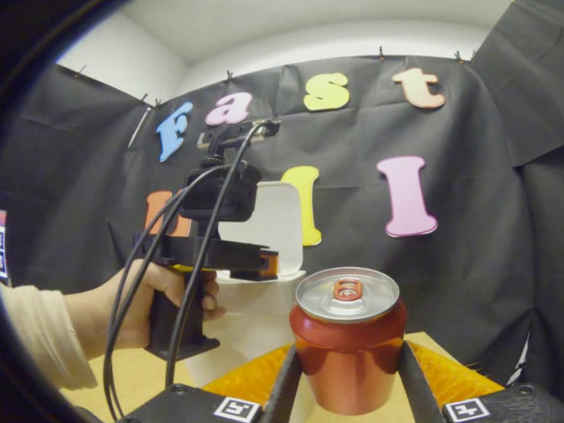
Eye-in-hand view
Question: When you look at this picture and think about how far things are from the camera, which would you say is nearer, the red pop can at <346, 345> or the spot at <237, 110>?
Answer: red pop can at <346, 345>

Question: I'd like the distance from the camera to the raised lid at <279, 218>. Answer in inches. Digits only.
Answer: 19

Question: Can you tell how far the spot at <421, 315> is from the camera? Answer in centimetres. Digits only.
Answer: 62

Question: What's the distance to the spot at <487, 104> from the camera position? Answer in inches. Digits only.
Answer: 25

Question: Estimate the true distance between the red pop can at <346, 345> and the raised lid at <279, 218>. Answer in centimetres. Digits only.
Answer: 39

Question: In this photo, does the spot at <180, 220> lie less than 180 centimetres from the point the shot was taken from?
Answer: yes

